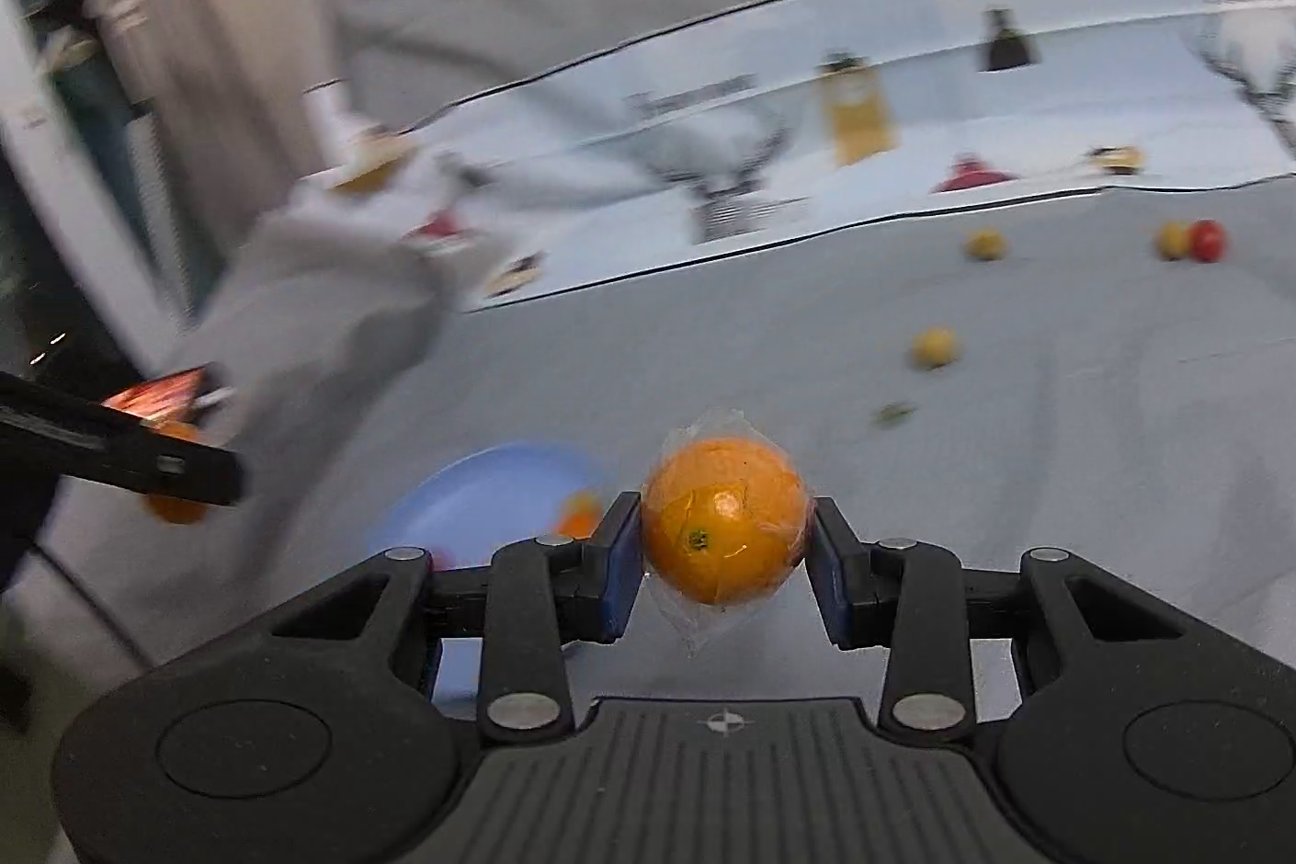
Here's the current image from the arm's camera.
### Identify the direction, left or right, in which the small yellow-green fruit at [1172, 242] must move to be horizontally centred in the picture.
left

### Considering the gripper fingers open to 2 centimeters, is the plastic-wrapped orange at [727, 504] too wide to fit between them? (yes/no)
yes

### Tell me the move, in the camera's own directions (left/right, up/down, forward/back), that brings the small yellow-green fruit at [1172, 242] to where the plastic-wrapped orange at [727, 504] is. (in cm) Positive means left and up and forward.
[34.3, -11.2, -32.3]

